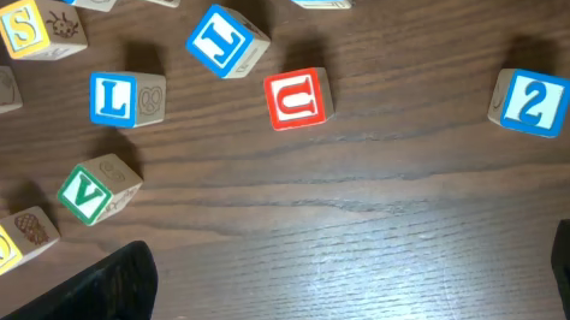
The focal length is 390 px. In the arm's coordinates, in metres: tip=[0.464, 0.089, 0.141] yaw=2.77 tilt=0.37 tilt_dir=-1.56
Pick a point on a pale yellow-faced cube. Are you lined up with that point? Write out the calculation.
Pale yellow-faced cube: pixel (40, 25)
Where the gripper would land: (377, 162)
Offset right in the picture ≈ -0.198 m
Offset up in the picture ≈ 0.081 m
Picture right, in the arm's axes = (cos(yaw), sin(yaw)) = (cos(2.77), sin(2.77)) = (-0.932, 0.363)
Picture up, in the arm's axes = (-sin(yaw), cos(yaw)) = (-0.363, -0.932)
Move = offset right × picture right + offset up × picture up = -0.198 × (-0.932, 0.363) + 0.081 × (-0.363, -0.932) = (0.155, -0.147) m
New position = tip + move = (0.464, 0.089) + (0.155, -0.147) = (0.619, -0.058) m
Distance to move = √(0.155² + (-0.147)²) = 0.214 m
Lined up (within 0.02 m)? 0.214 ≥ 0.02, so no
